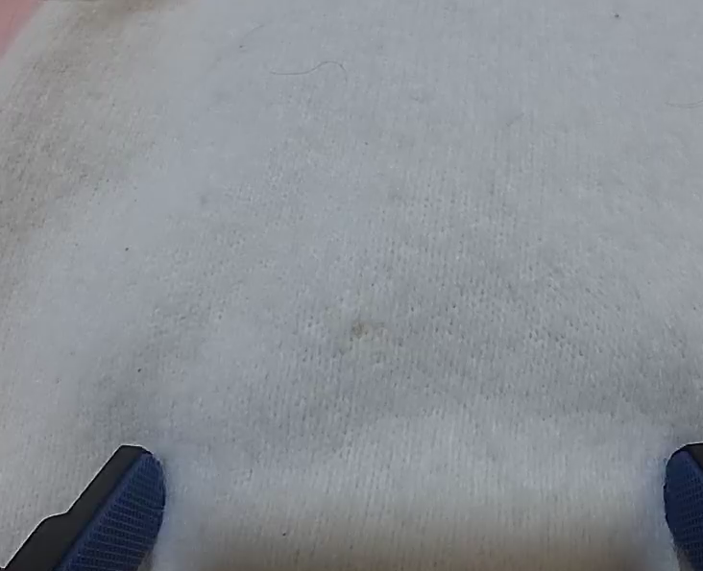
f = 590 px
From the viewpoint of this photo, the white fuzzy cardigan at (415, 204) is 115 millimetres away.
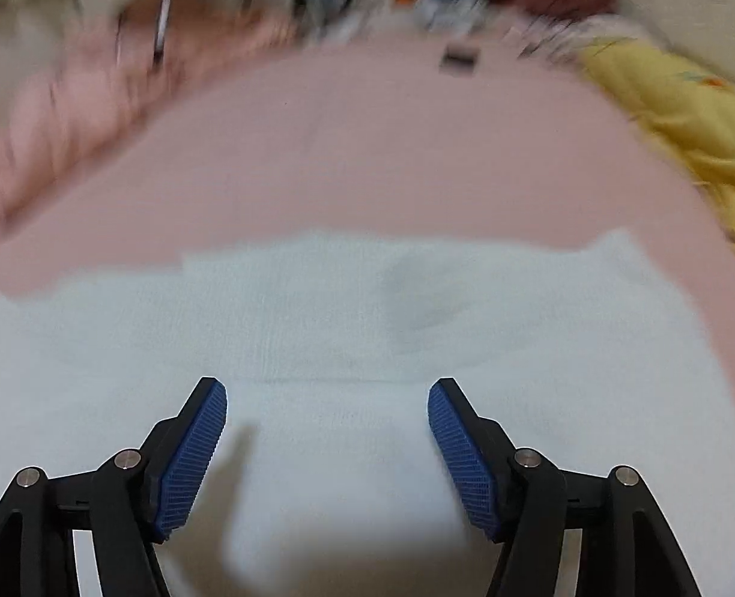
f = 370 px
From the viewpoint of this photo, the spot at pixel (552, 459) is 102 millimetres away.
